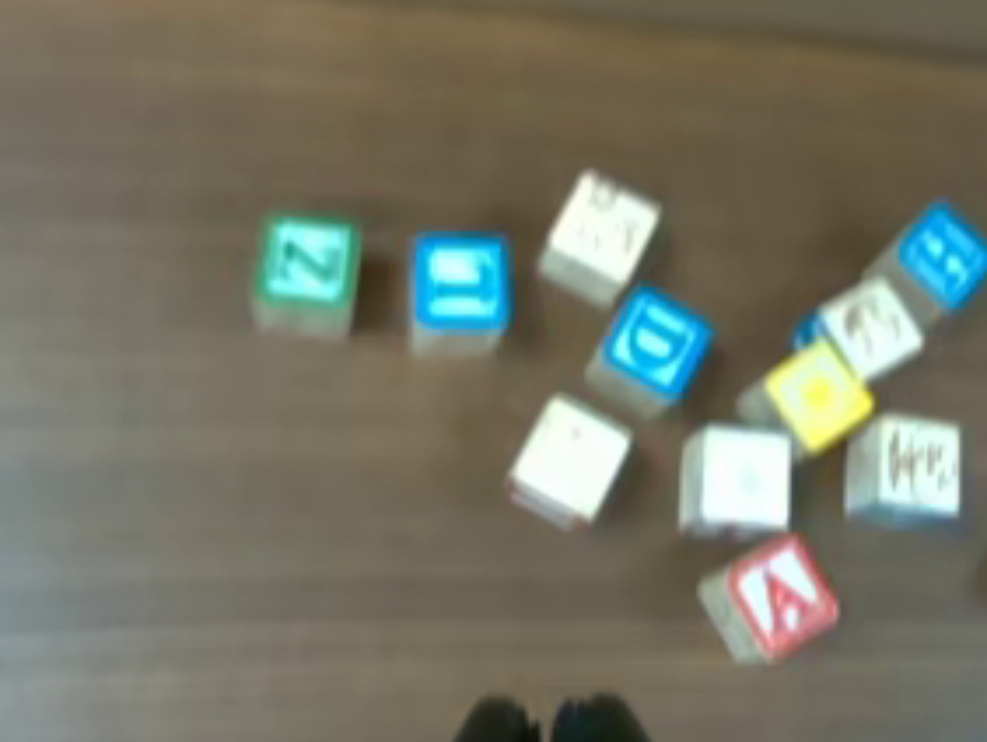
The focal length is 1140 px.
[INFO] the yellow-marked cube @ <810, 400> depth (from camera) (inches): 15
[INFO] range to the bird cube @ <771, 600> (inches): 14
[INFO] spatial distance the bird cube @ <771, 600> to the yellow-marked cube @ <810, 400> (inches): 3
